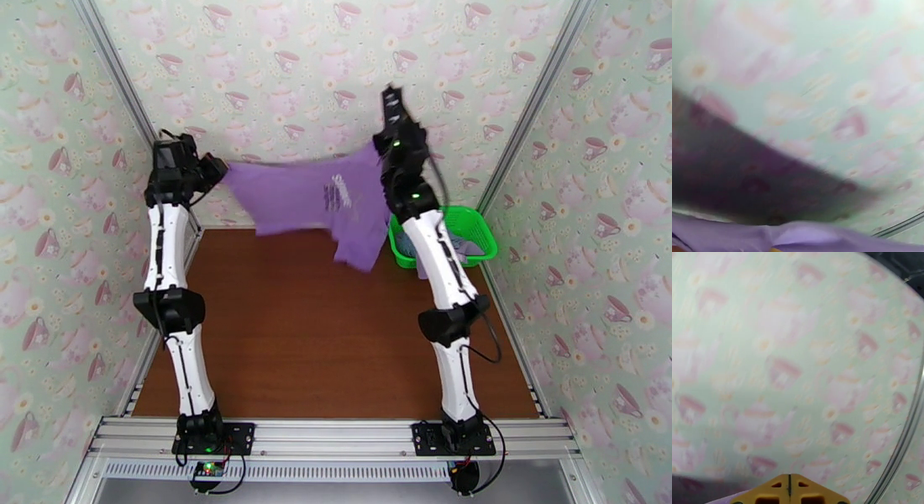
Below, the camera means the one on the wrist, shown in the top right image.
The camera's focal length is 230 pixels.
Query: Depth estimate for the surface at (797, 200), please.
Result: 46.7 cm
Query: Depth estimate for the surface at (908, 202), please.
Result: 63.7 cm
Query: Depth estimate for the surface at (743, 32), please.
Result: 19.1 cm
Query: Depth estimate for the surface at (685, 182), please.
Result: 35.9 cm
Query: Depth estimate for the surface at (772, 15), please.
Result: 18.4 cm
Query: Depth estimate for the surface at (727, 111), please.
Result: 25.8 cm
